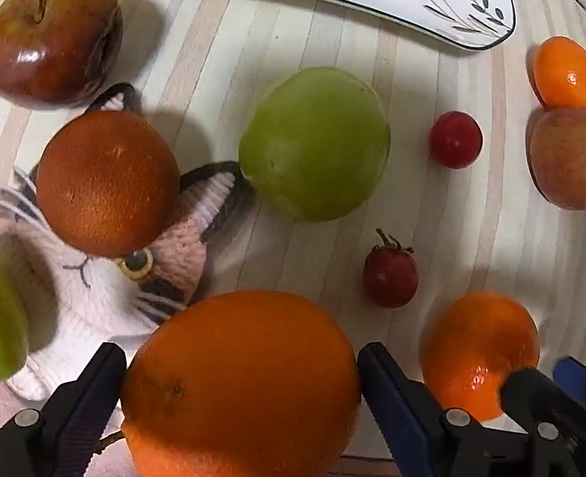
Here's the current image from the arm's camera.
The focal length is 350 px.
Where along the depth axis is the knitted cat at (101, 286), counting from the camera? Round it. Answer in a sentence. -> The camera is 14 cm from the knitted cat at (101, 286).
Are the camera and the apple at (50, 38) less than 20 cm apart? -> yes
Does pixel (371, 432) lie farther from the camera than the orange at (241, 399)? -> yes
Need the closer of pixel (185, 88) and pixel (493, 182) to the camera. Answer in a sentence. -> Pixel (185, 88) sits closer.
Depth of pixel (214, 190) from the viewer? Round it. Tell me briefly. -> About 15 cm from the camera.
